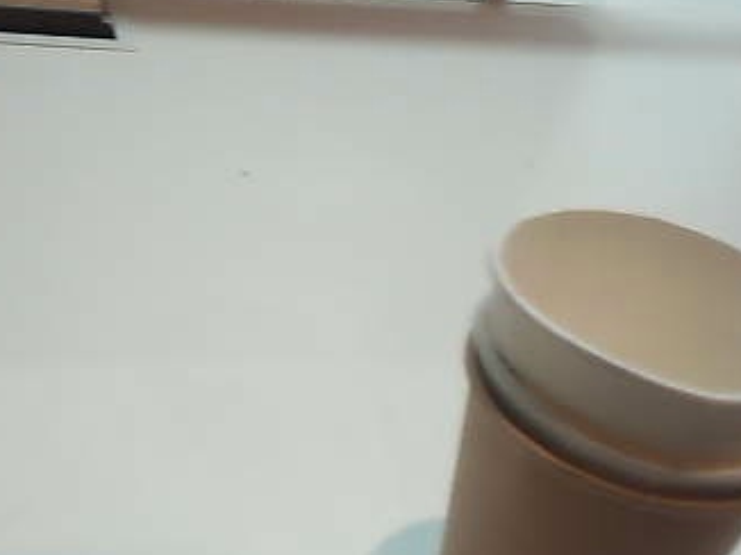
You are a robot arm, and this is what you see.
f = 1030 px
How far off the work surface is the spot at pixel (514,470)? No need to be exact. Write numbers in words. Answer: Eighty-four millimetres.
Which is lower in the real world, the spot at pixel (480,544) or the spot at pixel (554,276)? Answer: The spot at pixel (480,544).
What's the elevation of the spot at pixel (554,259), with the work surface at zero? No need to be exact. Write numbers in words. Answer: One hundred eleven millimetres.
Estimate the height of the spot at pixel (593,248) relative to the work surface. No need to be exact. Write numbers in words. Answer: One hundred eleven millimetres.
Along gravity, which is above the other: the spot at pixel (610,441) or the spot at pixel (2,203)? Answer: The spot at pixel (610,441).
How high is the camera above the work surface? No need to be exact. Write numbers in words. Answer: Two hundred twenty-two millimetres.
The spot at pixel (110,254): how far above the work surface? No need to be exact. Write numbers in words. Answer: Zero millimetres.
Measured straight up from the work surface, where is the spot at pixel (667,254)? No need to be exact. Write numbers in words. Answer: One hundred thirteen millimetres.
